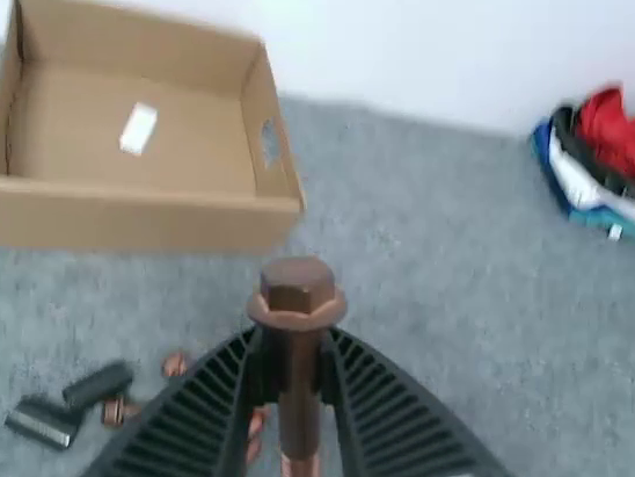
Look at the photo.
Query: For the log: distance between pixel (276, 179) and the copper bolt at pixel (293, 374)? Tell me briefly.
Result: Somewhere around 311 mm.
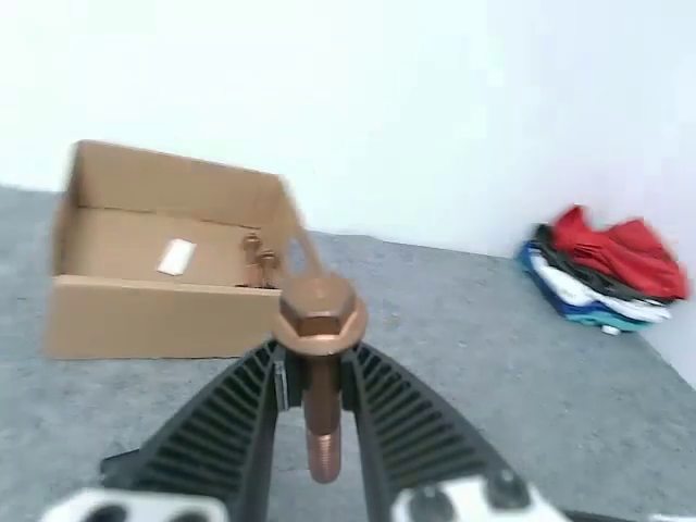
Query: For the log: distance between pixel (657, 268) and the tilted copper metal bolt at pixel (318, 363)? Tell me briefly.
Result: Somewhere around 700 mm.
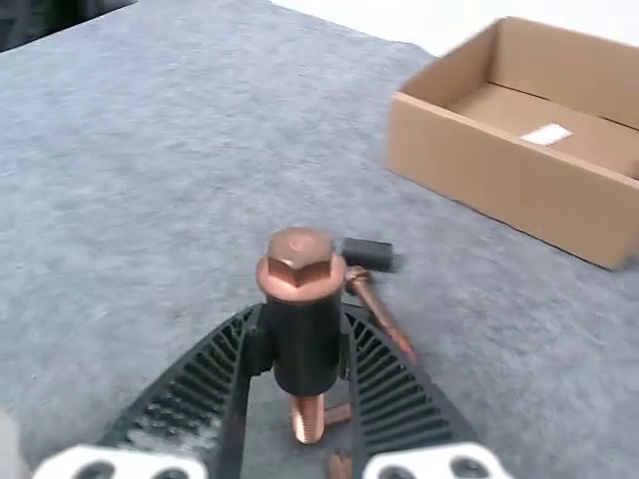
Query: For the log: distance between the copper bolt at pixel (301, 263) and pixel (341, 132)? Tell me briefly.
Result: Somewhere around 321 mm.
